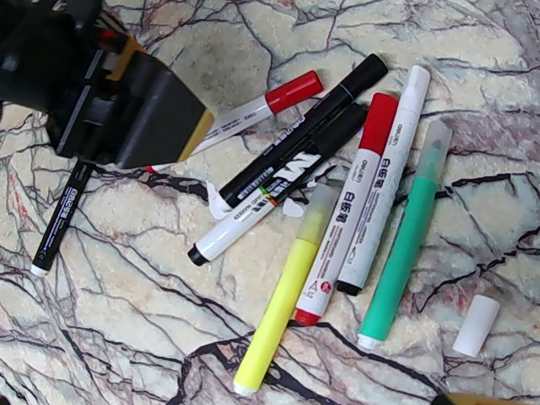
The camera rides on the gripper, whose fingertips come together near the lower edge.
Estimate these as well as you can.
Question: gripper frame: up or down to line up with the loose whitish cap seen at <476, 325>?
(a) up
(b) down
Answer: b

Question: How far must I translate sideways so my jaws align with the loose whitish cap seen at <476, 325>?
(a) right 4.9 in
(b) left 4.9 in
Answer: a

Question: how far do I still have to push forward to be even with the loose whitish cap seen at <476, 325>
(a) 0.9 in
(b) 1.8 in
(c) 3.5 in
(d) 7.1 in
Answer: c

